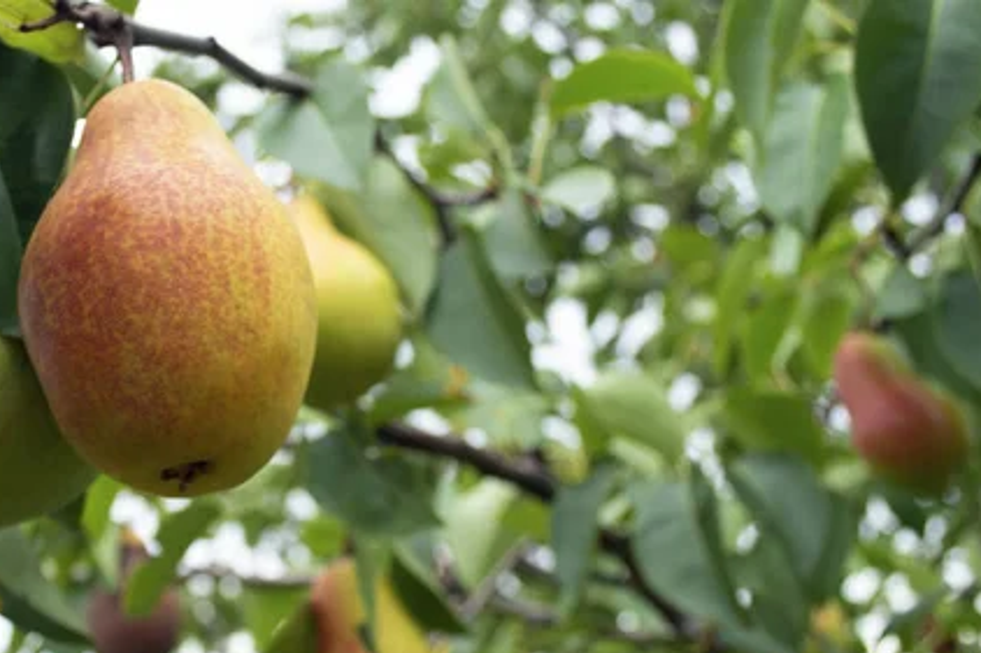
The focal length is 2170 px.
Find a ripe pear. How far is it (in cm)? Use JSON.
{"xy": [168, 298], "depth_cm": 52.1}
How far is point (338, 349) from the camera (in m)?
0.749
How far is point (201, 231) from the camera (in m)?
0.530
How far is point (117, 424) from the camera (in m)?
0.524
